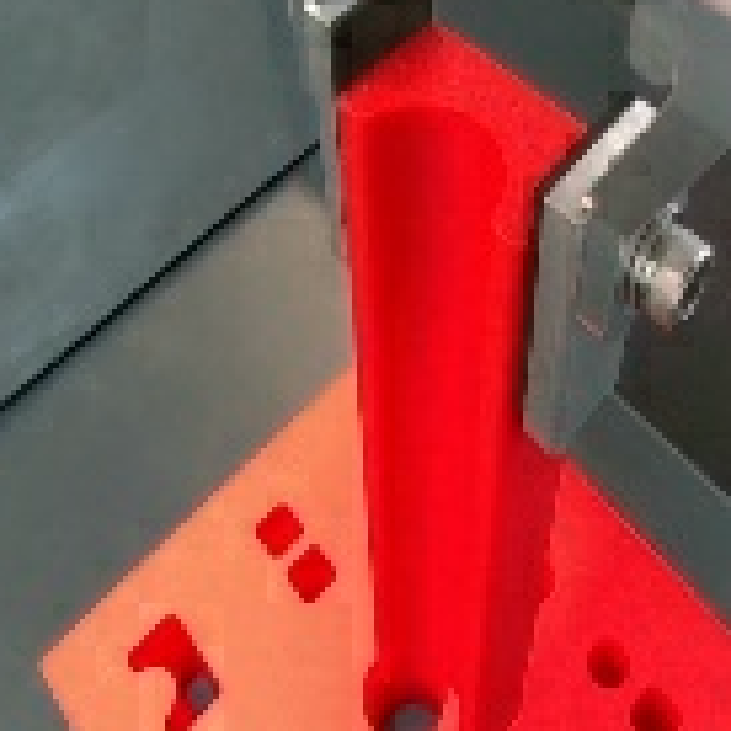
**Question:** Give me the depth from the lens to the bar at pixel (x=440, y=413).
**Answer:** 15.4 cm

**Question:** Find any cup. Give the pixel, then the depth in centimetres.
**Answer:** I don't see any cup in this image.

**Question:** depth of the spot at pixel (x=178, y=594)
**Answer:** 37.1 cm

